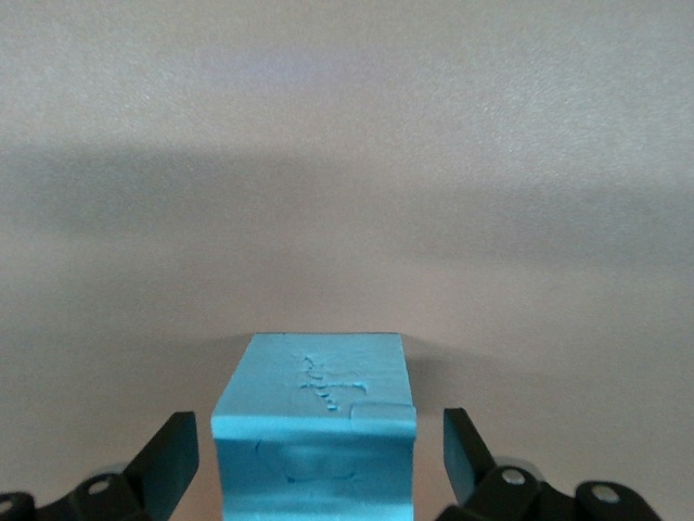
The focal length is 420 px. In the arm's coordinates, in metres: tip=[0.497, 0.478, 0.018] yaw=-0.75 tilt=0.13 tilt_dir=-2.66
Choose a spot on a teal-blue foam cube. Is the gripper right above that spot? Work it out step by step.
Teal-blue foam cube: pixel (315, 418)
Where the gripper would land: (321, 415)
Error right in the picture ~ 0.003 m
Error up in the picture ~ 0.025 m
Picture right, in the arm's axes = (cos(yaw), sin(yaw)) = (cos(-0.75), sin(-0.75)) = (0.732, -0.682)
Picture up, in the arm's axes = (-sin(yaw), cos(yaw)) = (0.682, 0.732)
Move = error right * picture right + error up * picture up = 0.003 * (0.732, -0.682) + 0.025 * (0.682, 0.732) = (0.019, 0.016) m
Goal = tip + move = (0.497, 0.478) + (0.019, 0.016) = (0.516, 0.494) m
Distance to move = sqrt(0.019**2 + 0.016**2) = 0.025 m
Lined up (within 0.02 m)? 0.025 >= 0.02, so no
